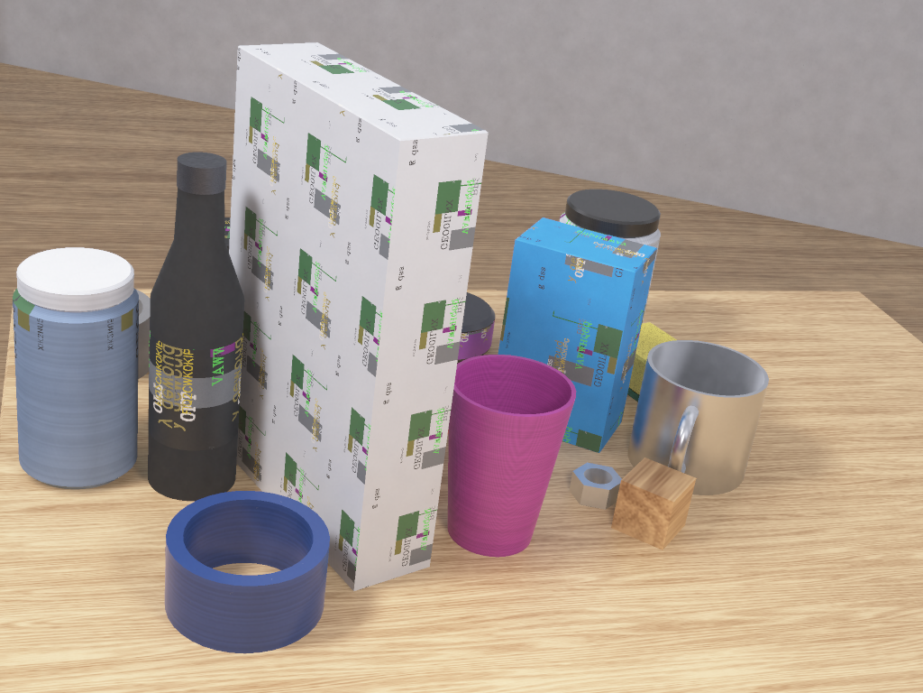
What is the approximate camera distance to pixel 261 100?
0.778 m

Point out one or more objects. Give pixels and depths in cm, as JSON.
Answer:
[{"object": "jar", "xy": [77, 366], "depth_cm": 80.5}, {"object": "bottle", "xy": [196, 344], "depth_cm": 80.4}]

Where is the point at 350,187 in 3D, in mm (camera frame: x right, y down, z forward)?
(-62, -89, 710)

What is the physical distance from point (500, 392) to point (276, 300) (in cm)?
16.5

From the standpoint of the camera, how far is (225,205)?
3.112 metres

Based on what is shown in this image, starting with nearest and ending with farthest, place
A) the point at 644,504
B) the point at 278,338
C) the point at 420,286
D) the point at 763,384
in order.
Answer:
the point at 420,286, the point at 278,338, the point at 644,504, the point at 763,384

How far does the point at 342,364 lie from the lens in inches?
29.62

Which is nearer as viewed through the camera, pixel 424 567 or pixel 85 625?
pixel 85 625

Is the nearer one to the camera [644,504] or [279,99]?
[279,99]

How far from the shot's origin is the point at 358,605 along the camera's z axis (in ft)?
2.558

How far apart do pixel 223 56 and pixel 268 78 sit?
3.128m

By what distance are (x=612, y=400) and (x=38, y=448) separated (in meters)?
0.416

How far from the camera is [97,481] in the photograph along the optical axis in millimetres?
849

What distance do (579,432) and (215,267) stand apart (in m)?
0.327

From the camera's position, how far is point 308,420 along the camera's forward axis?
0.800 meters

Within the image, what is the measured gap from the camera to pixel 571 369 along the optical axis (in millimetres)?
961

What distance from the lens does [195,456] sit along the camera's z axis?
84.1cm

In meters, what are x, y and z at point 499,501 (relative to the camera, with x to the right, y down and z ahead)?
(0.025, 0.099, 0.816)
